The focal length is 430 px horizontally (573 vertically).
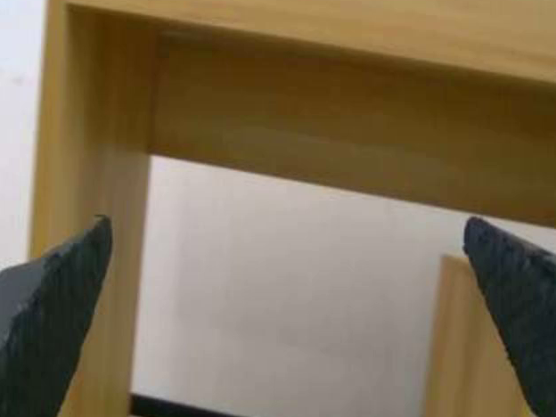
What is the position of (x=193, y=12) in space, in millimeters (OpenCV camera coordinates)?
(-100, -171, 499)

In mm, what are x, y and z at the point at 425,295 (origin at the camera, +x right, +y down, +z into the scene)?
(377, 171, 1113)

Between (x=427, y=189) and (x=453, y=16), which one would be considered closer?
(x=453, y=16)

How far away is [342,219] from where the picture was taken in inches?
44.30

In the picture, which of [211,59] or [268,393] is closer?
[211,59]

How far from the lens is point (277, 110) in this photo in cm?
78.0

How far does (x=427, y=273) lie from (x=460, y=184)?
36.7 centimetres

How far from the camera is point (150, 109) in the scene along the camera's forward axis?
75.5cm

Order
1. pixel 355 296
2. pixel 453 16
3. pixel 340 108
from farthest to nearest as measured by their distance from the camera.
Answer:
pixel 355 296 > pixel 340 108 > pixel 453 16

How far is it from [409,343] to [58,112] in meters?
0.932

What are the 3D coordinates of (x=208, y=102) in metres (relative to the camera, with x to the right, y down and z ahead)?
(-0.131, -0.146, 0.789)

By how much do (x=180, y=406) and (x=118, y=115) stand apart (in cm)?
72.5

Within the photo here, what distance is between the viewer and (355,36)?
1.610ft

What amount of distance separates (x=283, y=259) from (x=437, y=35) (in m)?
0.710

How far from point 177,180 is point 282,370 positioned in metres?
0.474

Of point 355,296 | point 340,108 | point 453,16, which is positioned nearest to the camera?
point 453,16

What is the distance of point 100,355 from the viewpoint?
2.092ft

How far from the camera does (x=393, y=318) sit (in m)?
1.116

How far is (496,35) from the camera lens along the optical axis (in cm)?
48.2

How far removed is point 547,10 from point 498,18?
0.169 ft

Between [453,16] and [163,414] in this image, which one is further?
[163,414]

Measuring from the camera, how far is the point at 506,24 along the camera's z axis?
1.580ft

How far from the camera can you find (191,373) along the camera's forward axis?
1141mm
